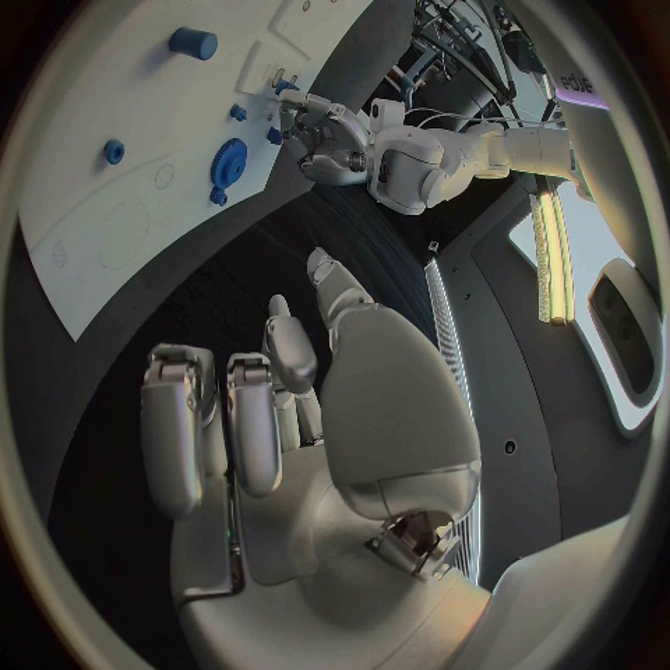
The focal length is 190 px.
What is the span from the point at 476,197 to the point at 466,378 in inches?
92.67

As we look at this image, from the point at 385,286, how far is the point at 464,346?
0.988m

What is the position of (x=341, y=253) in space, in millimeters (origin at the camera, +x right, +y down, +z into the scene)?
(74, -434, 1198)

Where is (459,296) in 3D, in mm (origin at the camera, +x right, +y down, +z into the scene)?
(1580, -375, 1946)

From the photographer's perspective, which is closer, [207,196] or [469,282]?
[207,196]

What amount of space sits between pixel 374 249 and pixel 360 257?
1.328 ft

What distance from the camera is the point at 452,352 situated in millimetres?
1717

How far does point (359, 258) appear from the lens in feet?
4.467

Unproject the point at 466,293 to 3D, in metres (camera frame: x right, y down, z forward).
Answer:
(1.619, -0.391, 1.855)

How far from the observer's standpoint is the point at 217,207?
0.243m

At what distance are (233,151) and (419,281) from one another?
8.941 ft

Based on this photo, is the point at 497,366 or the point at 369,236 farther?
the point at 369,236

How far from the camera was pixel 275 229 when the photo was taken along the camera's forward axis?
838 millimetres

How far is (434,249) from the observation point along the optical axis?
2550 millimetres

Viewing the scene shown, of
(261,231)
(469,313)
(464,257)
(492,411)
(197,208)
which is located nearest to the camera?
(197,208)

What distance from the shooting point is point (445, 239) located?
2477 millimetres

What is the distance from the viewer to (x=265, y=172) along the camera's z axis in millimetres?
311

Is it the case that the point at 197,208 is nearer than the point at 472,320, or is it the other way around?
the point at 197,208

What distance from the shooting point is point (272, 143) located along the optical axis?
237 mm

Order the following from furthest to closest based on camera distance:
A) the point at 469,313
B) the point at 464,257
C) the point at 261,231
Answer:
the point at 464,257, the point at 469,313, the point at 261,231

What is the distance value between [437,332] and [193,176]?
2.402 meters

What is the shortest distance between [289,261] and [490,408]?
1.660m

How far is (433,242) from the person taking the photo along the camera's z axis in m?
2.539
